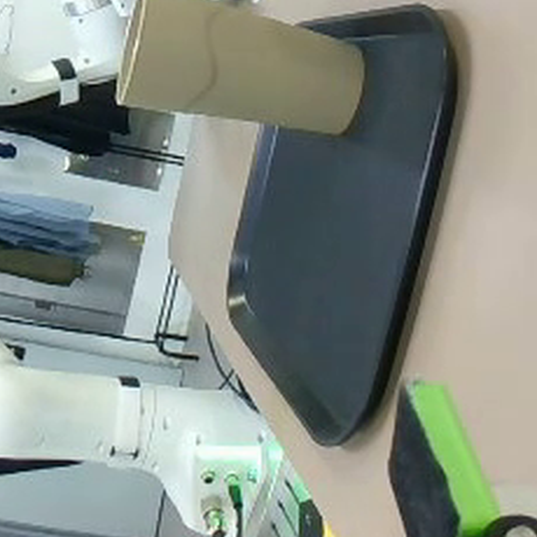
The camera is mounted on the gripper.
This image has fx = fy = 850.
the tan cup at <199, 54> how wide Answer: 69mm
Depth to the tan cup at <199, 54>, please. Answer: 531mm
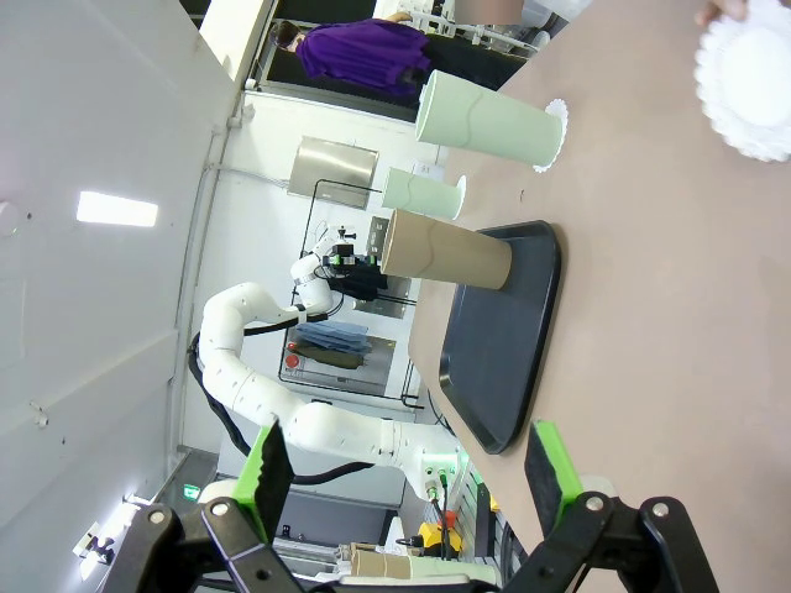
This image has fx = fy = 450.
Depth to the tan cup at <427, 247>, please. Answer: 532mm
